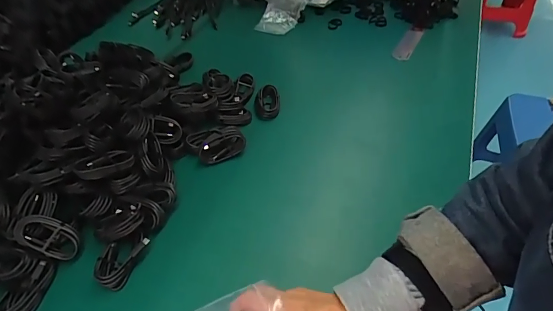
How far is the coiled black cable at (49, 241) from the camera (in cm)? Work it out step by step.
Edge pixels: (16, 222), (79, 250)
Real span ≈ 8.4 cm
Span in the image = √((79 − 16)² + (250 − 222)²) = 69 px
Focal length ≈ 370 px
Distance = focal length × real span / span in the image = 370 × 8.4 / 69 = 45.0 cm
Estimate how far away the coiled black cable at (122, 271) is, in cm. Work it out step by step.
Edge pixels: (141, 233), (105, 287)
Real span ≈ 7.8 cm
Span in the image = √((141 − 105)² + (287 − 233)²) = 65 px
Distance = focal length × real span / span in the image = 370 × 7.8 / 65 = 44.4 cm
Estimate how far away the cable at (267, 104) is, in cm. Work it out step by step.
Edge pixels: (267, 84), (267, 120)
Real span ≈ 6.3 cm
Span in the image = 120 − 84 = 36 px
Distance = focal length × real span / span in the image = 370 × 6.3 / 36 = 64.8 cm
